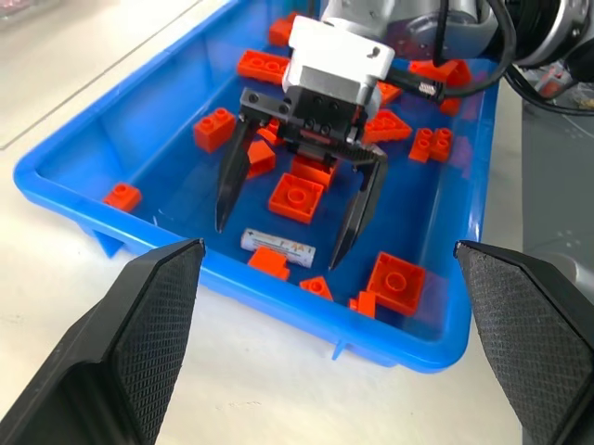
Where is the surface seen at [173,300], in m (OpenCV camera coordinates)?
(-0.027, 0.016, 0.079)

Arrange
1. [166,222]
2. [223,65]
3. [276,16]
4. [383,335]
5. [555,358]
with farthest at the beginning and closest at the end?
[276,16] > [223,65] > [166,222] > [383,335] > [555,358]

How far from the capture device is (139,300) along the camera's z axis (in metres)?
0.067

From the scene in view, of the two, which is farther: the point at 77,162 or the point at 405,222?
the point at 405,222

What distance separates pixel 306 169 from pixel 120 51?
0.787 feet

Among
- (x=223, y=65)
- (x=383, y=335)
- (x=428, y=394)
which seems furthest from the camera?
(x=223, y=65)

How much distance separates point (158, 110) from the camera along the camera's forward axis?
0.255 m

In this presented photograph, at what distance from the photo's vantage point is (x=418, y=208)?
0.874ft

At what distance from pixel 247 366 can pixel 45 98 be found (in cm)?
27.8

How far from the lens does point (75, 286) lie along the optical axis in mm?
210

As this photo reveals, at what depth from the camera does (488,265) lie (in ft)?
0.282

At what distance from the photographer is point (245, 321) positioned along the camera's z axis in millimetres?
210

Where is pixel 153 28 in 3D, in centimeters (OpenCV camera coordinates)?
(-15.3, -21.2, 38.0)

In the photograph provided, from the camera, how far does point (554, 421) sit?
0.203 ft

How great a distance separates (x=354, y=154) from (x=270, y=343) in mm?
122

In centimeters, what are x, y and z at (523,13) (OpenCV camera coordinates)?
(15.3, -14.6, 24.4)

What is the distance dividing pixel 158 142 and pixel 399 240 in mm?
186

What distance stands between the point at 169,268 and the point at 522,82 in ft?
1.052

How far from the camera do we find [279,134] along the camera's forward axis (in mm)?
225

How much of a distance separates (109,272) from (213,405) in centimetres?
10.0

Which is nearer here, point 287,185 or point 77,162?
point 77,162

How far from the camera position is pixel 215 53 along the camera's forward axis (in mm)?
296

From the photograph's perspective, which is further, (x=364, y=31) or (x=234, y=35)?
(x=234, y=35)
